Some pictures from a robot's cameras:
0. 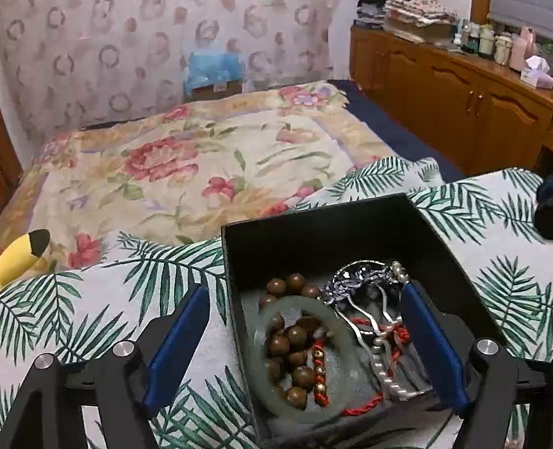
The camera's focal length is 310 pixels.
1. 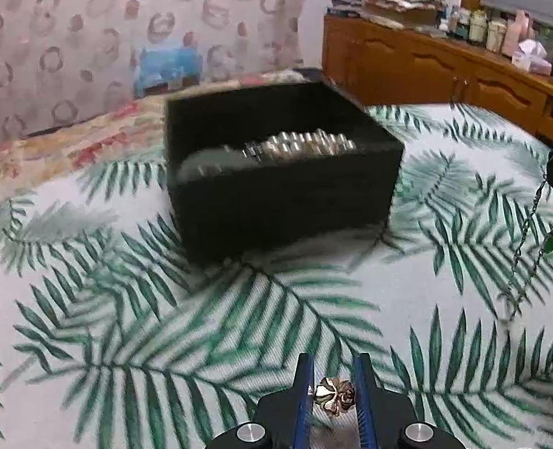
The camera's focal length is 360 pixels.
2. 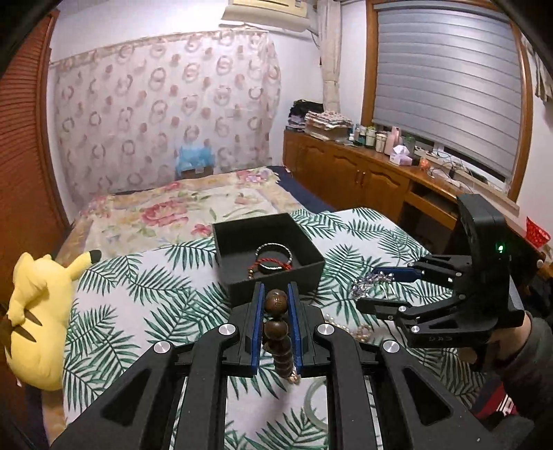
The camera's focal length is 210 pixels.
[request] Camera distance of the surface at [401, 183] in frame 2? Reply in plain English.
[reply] The camera is 115.6 cm from the surface at [401, 183] in frame 2.
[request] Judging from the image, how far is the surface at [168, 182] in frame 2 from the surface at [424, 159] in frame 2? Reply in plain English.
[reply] roughly 224.8 cm
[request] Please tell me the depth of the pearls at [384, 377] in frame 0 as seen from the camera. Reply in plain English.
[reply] The camera is 15.4 cm from the pearls at [384, 377] in frame 0.
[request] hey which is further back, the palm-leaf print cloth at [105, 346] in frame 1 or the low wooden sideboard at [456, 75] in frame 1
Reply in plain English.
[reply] The farther one is the low wooden sideboard.
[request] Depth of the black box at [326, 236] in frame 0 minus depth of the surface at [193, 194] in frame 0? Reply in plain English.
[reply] Around -56.9 cm, I think.
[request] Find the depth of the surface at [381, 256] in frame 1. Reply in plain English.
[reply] Close to 19.8 cm.
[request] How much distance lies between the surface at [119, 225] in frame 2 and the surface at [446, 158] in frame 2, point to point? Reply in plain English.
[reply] 216.4 cm or so.
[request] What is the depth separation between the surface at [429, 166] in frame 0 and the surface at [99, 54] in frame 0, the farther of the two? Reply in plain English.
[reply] 68.0 cm farther.
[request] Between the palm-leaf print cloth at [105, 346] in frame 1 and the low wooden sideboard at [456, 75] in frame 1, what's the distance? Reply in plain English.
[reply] Roughly 154.4 cm.
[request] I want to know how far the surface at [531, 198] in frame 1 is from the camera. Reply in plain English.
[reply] Approximately 24.9 cm.
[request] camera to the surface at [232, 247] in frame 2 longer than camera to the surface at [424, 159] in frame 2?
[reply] no
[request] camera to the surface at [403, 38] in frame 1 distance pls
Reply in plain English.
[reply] About 147.6 cm.
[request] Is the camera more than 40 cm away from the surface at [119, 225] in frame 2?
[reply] yes
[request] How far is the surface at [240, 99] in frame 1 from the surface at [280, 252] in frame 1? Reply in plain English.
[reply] Looks like 13.5 cm.
